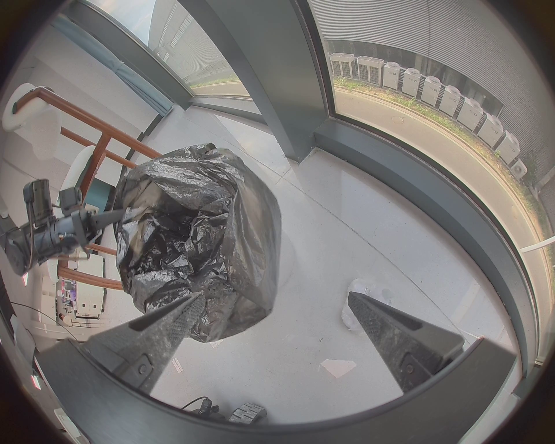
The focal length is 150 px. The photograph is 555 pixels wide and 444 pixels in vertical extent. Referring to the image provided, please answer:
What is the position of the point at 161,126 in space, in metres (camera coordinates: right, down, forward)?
(-1.423, -1.174, 1.365)

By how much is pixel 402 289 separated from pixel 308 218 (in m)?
0.260

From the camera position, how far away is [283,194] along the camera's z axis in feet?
1.303

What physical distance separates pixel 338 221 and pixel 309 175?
14.7 centimetres

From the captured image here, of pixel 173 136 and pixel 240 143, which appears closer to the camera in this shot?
pixel 240 143

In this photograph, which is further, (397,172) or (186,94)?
(186,94)

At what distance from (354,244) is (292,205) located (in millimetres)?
176

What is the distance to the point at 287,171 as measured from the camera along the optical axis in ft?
1.358

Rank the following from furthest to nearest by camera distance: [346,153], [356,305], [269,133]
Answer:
[269,133] → [346,153] → [356,305]

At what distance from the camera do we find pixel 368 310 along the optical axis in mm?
67

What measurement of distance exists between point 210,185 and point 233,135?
0.587 m

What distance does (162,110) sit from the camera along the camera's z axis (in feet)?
4.330

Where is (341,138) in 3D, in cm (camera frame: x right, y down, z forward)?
(15.4, -19.9, 31.5)

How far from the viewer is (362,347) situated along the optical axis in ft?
0.738

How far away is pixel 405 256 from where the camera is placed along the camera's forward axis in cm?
24.5

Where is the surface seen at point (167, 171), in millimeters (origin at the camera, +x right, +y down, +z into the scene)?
(-103, -48, 118)

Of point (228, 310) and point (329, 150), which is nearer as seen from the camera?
point (228, 310)

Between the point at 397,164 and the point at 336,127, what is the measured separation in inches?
6.93

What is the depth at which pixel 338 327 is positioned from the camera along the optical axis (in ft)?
0.848

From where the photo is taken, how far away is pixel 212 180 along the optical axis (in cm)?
11.9

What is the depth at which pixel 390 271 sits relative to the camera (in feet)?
0.823

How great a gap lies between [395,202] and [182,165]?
1.266 feet

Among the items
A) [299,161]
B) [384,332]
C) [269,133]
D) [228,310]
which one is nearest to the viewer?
[384,332]
